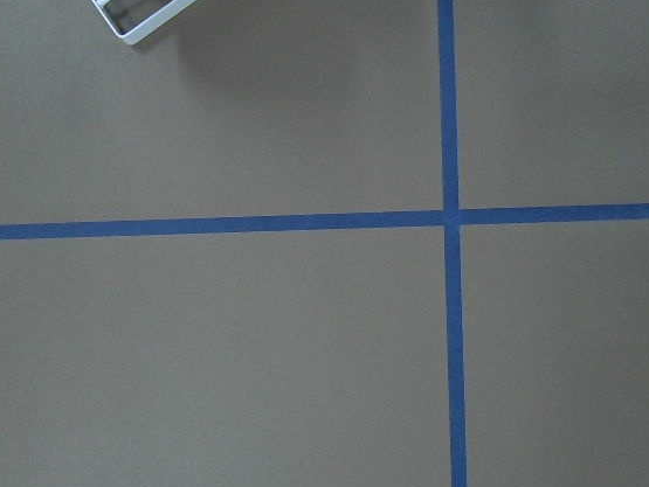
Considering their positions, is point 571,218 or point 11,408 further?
point 11,408

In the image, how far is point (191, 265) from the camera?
358 mm

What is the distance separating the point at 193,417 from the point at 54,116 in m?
0.22

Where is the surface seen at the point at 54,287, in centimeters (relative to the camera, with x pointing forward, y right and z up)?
(36.4, -18.0, -3.0)

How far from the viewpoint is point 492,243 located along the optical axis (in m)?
0.35

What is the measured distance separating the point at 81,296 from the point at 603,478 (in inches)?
14.12

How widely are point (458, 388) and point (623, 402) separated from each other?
0.340ft

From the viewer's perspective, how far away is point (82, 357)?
0.36 m

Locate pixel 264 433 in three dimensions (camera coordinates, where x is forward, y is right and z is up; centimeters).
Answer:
(35.7, -3.9, -12.5)

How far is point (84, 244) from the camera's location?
1.188 ft

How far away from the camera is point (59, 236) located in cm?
36.3

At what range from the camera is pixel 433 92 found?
346 mm

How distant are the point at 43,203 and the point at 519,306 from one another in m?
0.32

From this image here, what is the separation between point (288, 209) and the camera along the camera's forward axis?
35.3cm

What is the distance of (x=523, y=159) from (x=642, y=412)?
17.7 centimetres

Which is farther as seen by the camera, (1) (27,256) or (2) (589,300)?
(1) (27,256)

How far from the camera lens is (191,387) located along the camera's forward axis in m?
0.36

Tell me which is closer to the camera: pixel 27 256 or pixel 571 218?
pixel 571 218

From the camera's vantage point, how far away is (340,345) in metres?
0.35

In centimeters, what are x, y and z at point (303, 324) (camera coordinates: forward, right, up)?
(35.4, -1.4, -5.3)

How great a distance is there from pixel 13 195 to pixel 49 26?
0.378 feet
